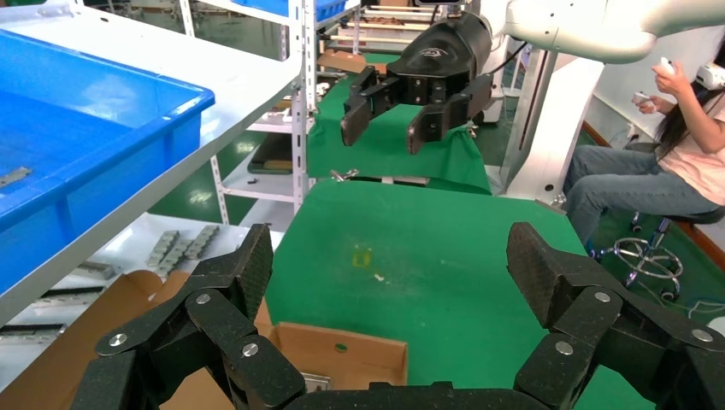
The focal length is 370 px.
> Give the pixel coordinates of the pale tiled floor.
I can't find the pale tiled floor in this picture.
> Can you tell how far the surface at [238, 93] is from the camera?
58.3 centimetres.
